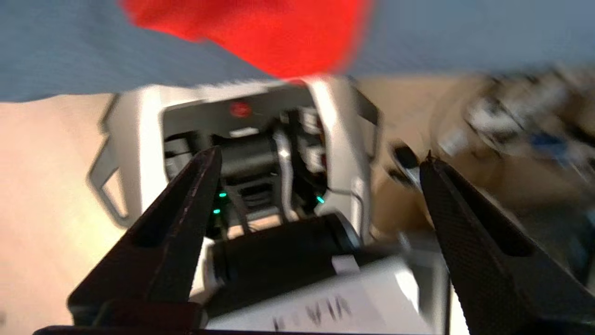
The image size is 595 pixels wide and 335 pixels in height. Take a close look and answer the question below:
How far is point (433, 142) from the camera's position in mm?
1046

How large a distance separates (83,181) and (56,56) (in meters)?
0.764

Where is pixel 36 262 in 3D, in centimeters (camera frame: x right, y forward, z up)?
(-77.2, 88.7, -27.1)

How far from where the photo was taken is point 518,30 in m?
0.217

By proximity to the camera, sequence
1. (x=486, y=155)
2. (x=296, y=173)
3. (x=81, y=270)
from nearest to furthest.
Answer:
(x=296, y=173) → (x=81, y=270) → (x=486, y=155)

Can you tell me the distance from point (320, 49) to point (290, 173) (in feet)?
1.703

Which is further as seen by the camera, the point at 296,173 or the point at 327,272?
the point at 296,173

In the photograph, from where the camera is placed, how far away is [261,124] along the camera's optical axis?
578mm

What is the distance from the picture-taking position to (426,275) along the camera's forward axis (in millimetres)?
256

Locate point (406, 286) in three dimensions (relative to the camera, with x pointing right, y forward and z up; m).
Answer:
(0.088, 0.246, -0.095)

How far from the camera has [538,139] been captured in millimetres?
1117

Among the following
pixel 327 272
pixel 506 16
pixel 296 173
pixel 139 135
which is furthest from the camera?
pixel 296 173

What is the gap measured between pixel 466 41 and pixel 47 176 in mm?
924

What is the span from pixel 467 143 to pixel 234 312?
1104mm

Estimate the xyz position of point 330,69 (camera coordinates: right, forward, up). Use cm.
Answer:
(2.1, 19.5, 6.5)

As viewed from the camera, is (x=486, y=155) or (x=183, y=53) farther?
(x=486, y=155)

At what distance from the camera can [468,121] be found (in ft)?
3.341

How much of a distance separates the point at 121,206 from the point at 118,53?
0.551 metres

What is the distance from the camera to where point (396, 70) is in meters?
0.235

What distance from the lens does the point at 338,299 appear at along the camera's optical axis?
0.792ft

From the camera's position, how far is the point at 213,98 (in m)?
0.512

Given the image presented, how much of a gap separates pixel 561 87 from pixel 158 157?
127.2cm
